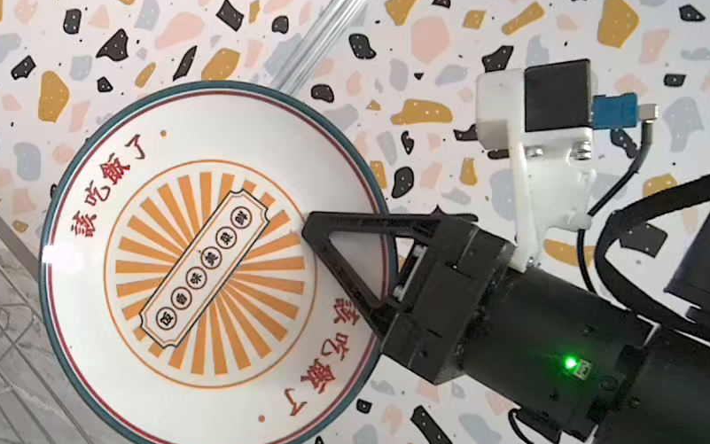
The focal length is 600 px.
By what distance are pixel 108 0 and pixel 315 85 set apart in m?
0.387

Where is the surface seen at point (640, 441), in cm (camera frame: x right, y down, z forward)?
(10.3, 8.0, 27.9)

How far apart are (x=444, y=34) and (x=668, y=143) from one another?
284 millimetres

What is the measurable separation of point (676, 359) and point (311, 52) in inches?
28.39

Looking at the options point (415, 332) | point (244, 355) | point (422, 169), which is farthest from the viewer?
point (422, 169)

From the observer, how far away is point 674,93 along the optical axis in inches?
32.90

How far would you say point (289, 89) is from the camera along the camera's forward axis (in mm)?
914

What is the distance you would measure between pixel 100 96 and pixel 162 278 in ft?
1.389

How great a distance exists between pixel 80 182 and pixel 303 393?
17.0cm

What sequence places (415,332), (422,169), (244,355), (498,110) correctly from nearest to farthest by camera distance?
(415,332) < (498,110) < (244,355) < (422,169)

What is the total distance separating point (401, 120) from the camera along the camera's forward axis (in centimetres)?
90.0

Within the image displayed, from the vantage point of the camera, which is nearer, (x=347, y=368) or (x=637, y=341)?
(x=637, y=341)

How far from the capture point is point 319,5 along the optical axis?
2.968 feet

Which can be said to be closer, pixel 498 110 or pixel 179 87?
pixel 498 110

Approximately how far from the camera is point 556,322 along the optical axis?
0.961 feet

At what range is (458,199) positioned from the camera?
0.867m

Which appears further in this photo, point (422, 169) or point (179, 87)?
point (422, 169)

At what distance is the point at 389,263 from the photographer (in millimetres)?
339

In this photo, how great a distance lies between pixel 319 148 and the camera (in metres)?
0.350

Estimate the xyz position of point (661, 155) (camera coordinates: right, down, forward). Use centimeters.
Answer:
(32.5, -7.2, 82.6)

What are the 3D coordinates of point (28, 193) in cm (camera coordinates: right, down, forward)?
(-40.3, -3.2, 66.5)

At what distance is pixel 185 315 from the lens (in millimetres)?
335

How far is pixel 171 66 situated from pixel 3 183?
256mm
